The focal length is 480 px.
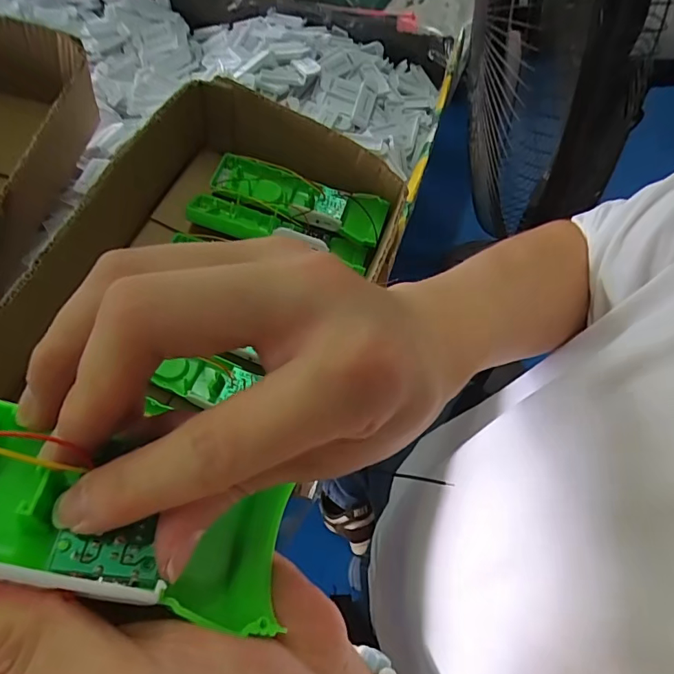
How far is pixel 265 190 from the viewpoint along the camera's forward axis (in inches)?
17.58

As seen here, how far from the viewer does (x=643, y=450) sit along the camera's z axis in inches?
7.64

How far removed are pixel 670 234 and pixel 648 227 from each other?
0.016 metres

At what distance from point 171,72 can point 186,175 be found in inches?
9.61

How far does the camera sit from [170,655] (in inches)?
4.57

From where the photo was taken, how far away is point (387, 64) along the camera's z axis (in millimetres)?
589

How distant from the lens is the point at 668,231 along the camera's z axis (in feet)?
0.804

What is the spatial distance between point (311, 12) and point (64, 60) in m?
0.305

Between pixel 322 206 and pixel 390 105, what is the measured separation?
19.3 centimetres

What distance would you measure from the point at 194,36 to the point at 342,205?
424 millimetres

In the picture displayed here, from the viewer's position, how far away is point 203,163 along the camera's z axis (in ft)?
1.553

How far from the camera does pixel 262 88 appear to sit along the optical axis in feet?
1.731

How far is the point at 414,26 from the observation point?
0.572m

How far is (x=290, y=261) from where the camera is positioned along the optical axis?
12.1 cm

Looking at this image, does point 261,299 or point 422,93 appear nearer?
point 261,299

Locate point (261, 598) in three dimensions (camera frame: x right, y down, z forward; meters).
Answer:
(-0.023, 0.081, 0.149)

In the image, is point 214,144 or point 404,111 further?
point 404,111

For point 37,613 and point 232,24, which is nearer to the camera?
point 37,613

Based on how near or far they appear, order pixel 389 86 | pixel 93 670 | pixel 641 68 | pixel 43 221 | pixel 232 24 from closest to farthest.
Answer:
pixel 93 670 < pixel 641 68 < pixel 43 221 < pixel 389 86 < pixel 232 24

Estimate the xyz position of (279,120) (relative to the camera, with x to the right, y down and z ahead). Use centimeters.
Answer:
(-5.0, -19.0, 42.1)

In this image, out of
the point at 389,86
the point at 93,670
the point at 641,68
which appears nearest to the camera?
the point at 93,670

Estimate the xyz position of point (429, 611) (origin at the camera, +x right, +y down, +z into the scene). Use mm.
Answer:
(55, 163, 285)

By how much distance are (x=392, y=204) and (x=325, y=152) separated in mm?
77
